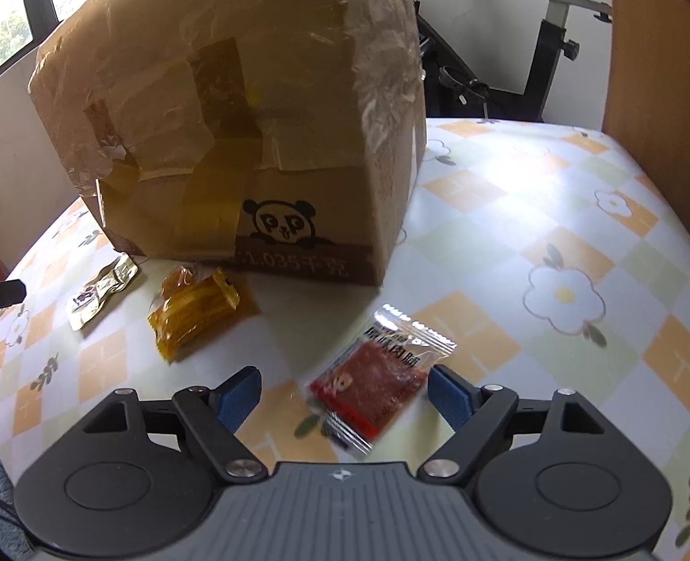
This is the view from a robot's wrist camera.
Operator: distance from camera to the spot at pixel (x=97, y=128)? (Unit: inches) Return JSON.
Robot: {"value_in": 6.5}
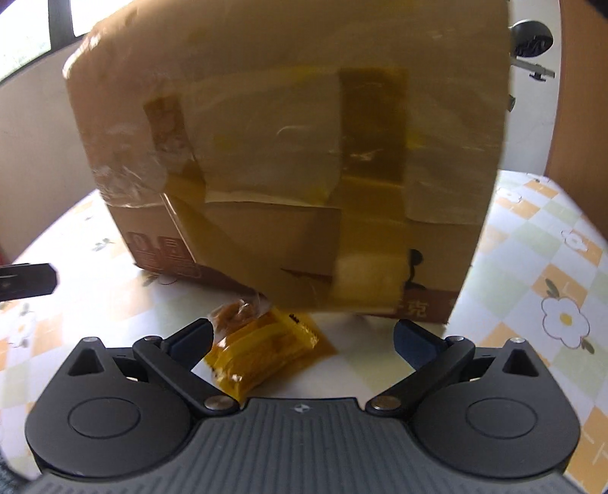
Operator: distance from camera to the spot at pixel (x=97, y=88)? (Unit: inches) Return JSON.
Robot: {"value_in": 5.1}
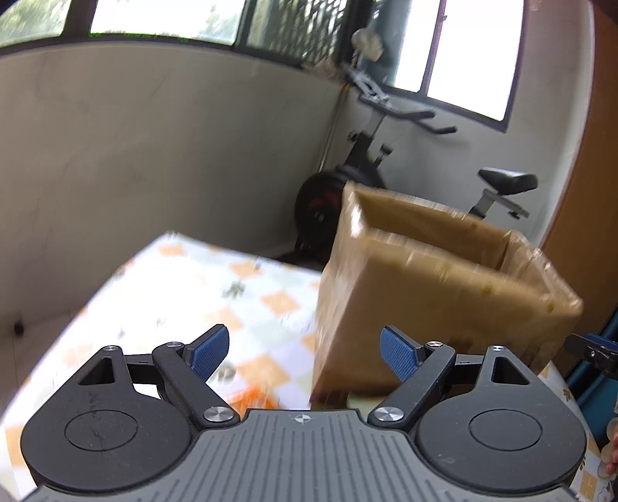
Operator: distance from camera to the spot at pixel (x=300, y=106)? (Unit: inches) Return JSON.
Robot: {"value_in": 52.9}
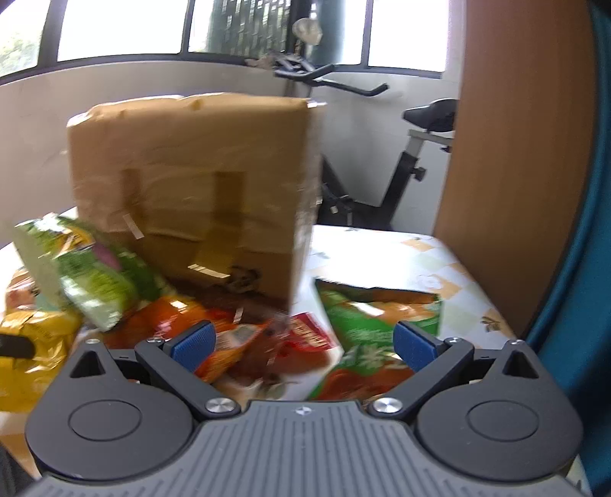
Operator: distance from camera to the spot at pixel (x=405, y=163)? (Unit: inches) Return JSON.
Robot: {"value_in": 36.2}
